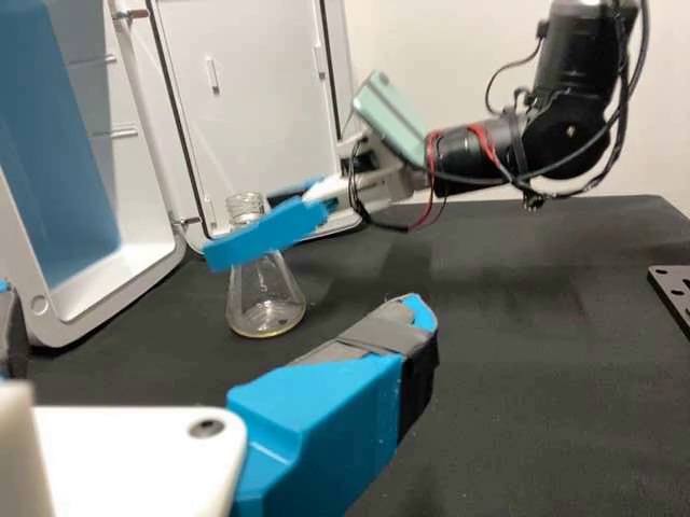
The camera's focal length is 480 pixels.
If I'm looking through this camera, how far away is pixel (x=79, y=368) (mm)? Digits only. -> 459
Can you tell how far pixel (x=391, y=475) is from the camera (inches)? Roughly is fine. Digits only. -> 12
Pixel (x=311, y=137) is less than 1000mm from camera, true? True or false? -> True
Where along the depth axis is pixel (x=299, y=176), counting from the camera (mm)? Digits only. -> 704
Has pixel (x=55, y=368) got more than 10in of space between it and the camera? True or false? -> True
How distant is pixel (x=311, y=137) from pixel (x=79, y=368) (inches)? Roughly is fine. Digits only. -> 16
